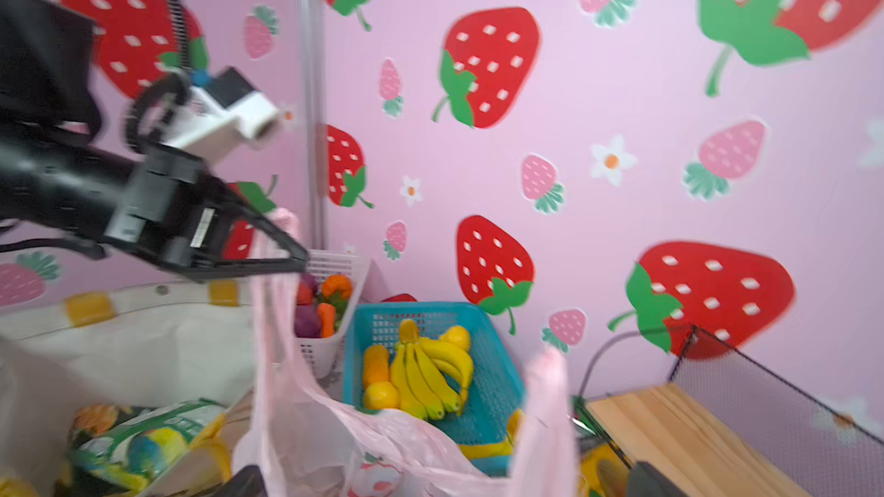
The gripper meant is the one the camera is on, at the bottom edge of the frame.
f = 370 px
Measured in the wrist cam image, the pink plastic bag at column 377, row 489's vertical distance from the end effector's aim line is 10.3 inches down.
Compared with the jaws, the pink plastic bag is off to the left.
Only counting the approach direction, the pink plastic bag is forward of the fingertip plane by 7.2 inches.
